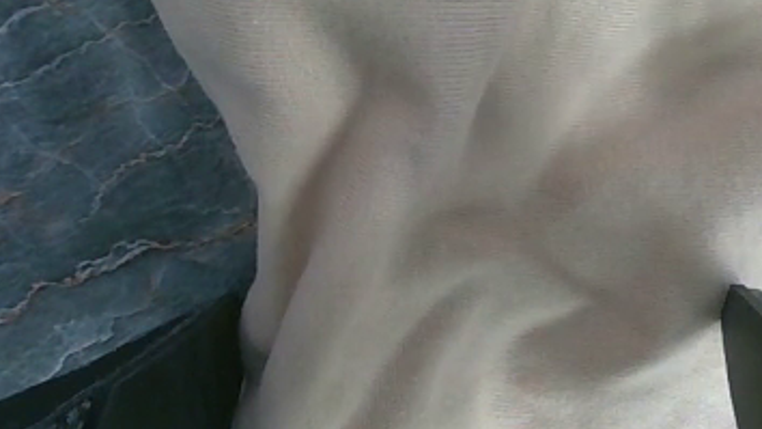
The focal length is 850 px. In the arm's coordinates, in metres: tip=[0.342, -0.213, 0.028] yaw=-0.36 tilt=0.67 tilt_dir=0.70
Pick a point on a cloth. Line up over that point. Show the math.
Cloth: pixel (586, 5)
Where the gripper would land: (480, 313)
Error right in the picture ≈ 0.015 m
Error up in the picture ≈ 0.053 m
Picture right, in the arm's axes = (cos(yaw), sin(yaw)) = (cos(-0.36), sin(-0.36)) = (0.936, -0.352)
Picture up, in the arm's axes = (-sin(yaw), cos(yaw)) = (0.352, 0.936)
Move = error right · picture right + error up · picture up = 0.015 · (0.936, -0.352) + 0.053 · (0.352, 0.936) = (0.033, 0.044) m
New position = tip + move = (0.342, -0.213) + (0.033, 0.044) = (0.375, -0.169) m
Length of the move = √(0.033² + 0.044²) = 0.055 m
Lined up already (within 0.02 m)? 0.055 ≥ 0.02, so no
